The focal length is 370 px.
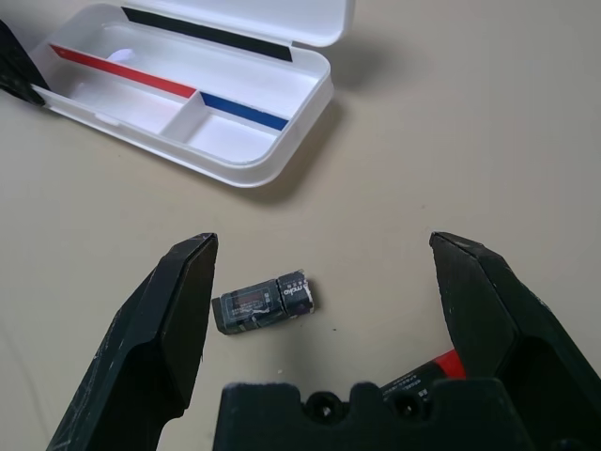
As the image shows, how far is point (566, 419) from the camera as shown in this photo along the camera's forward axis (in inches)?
2.67

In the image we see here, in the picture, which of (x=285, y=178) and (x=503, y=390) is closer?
(x=503, y=390)

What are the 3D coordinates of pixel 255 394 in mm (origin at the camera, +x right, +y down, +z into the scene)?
(-6, 28, 61)

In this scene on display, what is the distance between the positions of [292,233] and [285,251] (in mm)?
10

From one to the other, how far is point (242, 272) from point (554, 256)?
14.9 cm

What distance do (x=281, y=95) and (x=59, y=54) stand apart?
0.162m

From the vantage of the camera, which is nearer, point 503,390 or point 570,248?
point 503,390

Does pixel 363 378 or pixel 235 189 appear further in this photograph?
pixel 235 189

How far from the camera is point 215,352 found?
0.536 feet

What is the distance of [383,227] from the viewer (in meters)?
0.186

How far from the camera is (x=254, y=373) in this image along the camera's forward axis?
0.158m

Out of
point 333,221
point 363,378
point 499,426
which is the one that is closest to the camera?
point 499,426

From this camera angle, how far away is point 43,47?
0.250 meters

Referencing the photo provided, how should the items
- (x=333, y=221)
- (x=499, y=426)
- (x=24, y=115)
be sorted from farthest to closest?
(x=24, y=115) > (x=333, y=221) > (x=499, y=426)

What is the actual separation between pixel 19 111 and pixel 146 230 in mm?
134

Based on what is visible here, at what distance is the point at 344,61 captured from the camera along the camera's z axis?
243 millimetres

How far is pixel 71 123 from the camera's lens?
0.753 ft

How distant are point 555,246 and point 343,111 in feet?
0.436

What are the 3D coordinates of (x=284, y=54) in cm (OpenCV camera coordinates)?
(-0.7, -10.2, 22.0)

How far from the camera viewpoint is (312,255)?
0.182 meters

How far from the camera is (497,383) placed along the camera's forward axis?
0.204 ft

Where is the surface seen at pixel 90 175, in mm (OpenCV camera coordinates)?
(-117, -28, 210)

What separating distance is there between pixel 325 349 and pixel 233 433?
112mm
